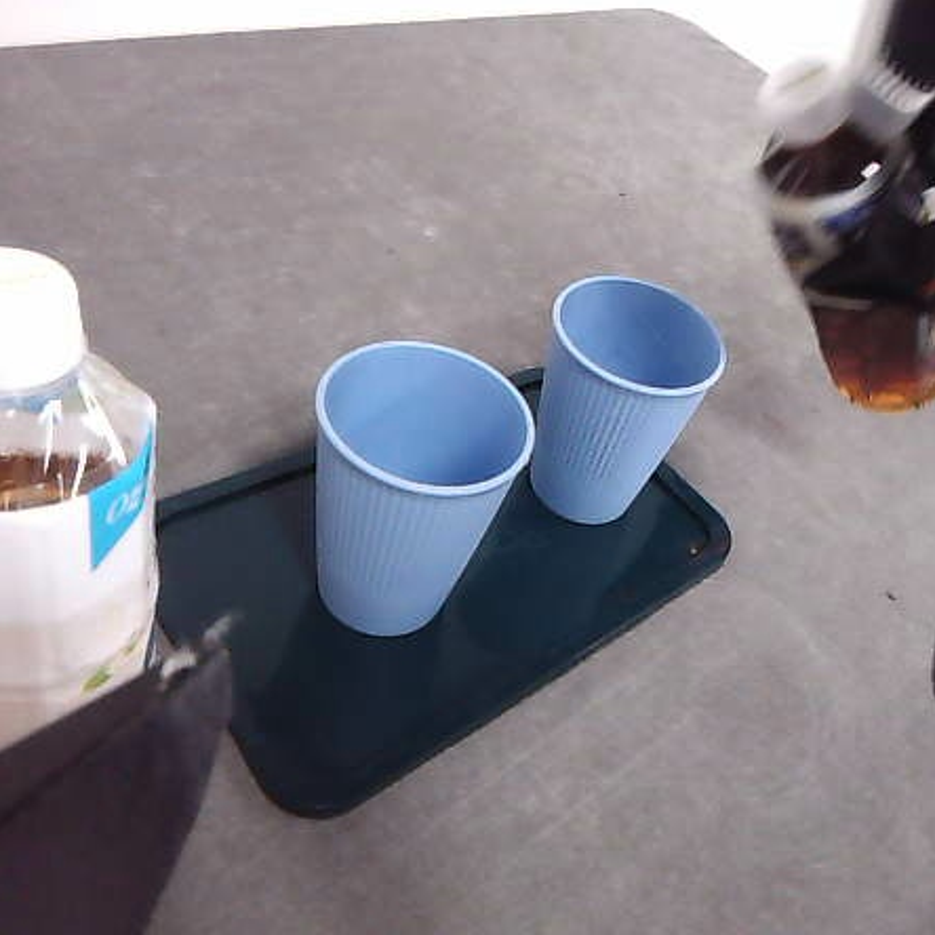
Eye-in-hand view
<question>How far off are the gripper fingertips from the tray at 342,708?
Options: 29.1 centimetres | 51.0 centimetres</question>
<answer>29.1 centimetres</answer>
